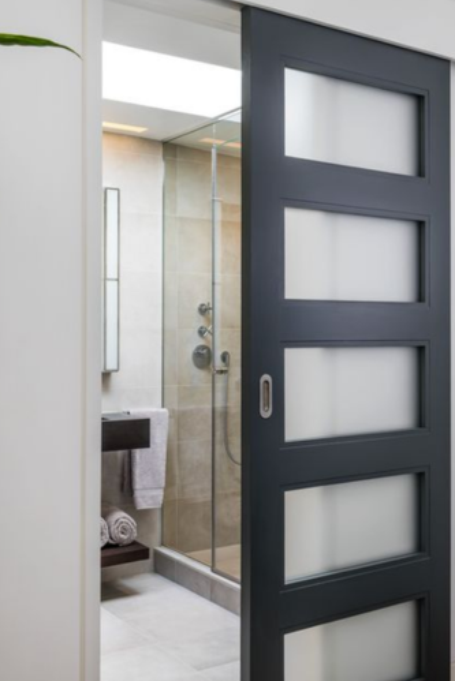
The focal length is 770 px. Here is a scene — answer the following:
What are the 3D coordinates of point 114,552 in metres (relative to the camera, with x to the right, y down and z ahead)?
(-0.57, 1.07, 3.89)

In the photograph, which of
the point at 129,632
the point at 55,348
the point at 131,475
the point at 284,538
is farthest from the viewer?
the point at 131,475

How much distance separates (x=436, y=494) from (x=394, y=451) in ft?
0.89

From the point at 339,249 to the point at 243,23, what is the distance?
2.45 feet

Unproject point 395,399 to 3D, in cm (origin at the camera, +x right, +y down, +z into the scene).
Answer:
(58, 20, 268)

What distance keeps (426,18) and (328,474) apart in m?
1.60

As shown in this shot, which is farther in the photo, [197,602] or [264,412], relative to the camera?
[197,602]

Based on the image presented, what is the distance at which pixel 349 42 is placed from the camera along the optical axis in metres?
2.51

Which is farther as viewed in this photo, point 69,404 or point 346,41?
point 346,41

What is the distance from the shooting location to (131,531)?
156 inches

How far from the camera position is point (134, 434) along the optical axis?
12.9 feet

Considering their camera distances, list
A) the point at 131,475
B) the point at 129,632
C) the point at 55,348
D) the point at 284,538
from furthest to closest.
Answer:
the point at 131,475 → the point at 129,632 → the point at 284,538 → the point at 55,348

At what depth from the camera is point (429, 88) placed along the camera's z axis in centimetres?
273

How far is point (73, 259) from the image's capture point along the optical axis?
1991 millimetres

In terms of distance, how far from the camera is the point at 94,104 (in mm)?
2030

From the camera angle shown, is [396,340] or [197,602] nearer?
[396,340]

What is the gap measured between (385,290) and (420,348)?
26 centimetres

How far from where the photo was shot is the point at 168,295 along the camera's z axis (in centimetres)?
431

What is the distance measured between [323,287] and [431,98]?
32.6 inches

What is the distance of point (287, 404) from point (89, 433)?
26.1 inches

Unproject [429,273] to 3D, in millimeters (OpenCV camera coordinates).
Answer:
(713, -236, 2736)

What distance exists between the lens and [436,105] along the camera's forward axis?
2745 mm

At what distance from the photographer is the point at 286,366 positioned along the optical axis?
7.81ft
